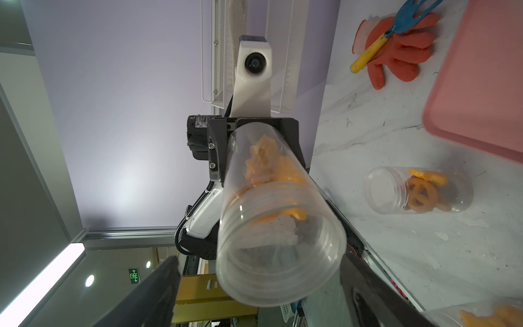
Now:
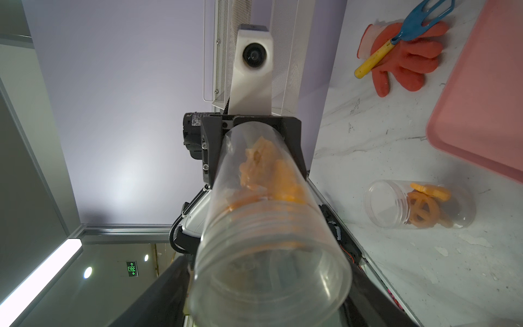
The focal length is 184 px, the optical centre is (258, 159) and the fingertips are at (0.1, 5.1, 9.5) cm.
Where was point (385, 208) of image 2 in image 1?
[386, 201]
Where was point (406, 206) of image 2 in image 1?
[404, 192]
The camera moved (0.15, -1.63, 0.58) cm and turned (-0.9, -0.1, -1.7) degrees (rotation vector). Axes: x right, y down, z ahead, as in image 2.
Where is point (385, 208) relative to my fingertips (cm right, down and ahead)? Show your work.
Match in image 1: (386, 201)
Lens distortion: small, but non-square pixels can throw off triangulation
Estimated depth ≈ 25.6 cm
Right of the camera ≈ 17.8 cm
Down from the camera ≈ 6.3 cm
From the fingertips = (right, down, depth) - fingertips = (17.8, 6.3, 25.6) - (0.1, 5.1, 9.5) = (17.7, 1.2, 16.1) cm
Between the fingers? no
